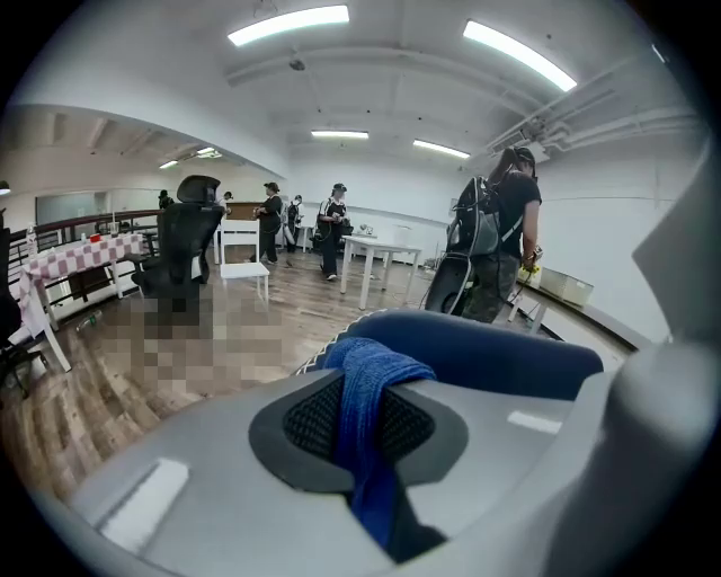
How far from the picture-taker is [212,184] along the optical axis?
811 mm

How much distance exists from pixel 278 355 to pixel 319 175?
4.973m

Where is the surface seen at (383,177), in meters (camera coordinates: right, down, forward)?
(0.795, -3.038, 4.328)

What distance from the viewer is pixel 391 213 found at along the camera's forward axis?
15.516ft

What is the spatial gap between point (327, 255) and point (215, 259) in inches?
85.85

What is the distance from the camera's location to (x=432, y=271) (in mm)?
4649

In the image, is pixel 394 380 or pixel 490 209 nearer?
pixel 394 380

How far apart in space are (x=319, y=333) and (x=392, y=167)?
484.8cm

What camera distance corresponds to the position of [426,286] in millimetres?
3296

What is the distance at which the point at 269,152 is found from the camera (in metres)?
3.230

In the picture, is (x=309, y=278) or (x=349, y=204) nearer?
(x=309, y=278)

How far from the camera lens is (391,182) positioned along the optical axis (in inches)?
171.38

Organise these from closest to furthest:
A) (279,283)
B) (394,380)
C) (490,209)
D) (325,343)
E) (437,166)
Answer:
(394,380), (490,209), (325,343), (279,283), (437,166)

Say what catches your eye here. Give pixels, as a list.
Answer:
- cloth (377, 365)

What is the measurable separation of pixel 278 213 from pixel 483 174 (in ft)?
17.930

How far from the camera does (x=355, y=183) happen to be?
4.444m

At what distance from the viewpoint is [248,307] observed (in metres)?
1.576

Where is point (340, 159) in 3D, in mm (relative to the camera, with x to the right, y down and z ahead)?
(-420, -3561, 4193)
